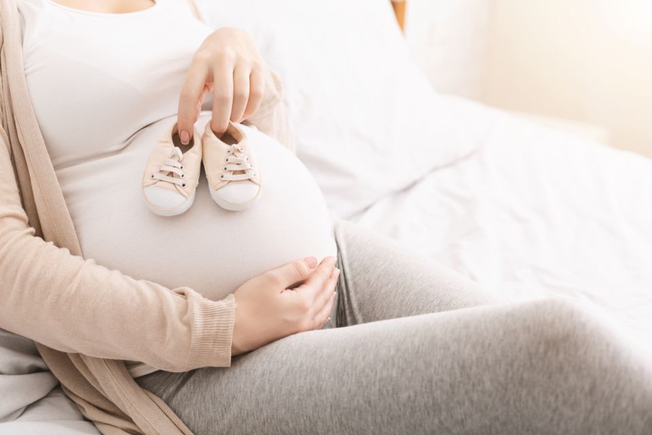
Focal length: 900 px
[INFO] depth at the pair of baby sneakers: 38.8 in.
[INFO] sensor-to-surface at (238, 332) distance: 36.2 in.
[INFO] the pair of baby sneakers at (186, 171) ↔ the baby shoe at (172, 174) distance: 0.6 in.
